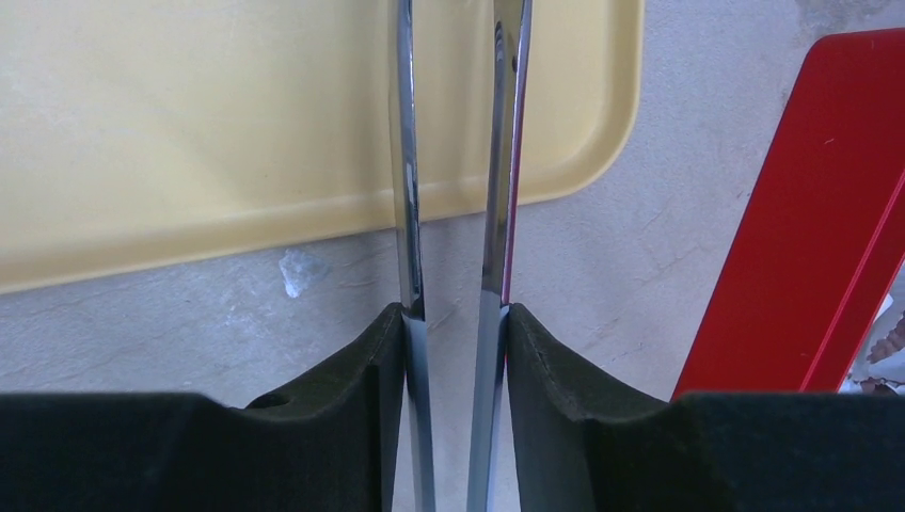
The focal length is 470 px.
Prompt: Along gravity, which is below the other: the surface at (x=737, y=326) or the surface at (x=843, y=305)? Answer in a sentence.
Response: The surface at (x=737, y=326) is lower.

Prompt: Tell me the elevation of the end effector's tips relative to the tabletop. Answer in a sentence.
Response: The tips are 34 mm up.

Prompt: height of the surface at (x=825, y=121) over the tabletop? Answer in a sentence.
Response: It's 20 mm up.

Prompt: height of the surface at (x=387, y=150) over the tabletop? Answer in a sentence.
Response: Its height is 0 mm.

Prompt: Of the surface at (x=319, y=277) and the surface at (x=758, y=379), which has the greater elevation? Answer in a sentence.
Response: It's the surface at (x=758, y=379).

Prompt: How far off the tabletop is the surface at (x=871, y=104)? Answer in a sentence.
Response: It's 34 mm up.

